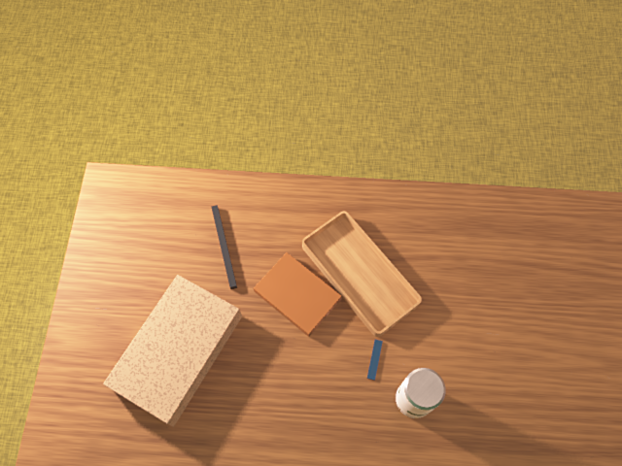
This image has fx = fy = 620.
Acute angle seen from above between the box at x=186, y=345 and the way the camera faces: 30 degrees
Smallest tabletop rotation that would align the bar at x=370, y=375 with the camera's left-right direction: 77 degrees
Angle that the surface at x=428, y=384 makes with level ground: 0 degrees
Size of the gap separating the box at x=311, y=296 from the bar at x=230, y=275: 33 millimetres
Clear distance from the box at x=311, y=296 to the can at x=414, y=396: 181 millimetres
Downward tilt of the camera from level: 67 degrees
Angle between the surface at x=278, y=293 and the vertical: 90 degrees
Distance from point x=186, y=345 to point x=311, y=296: 241 millimetres
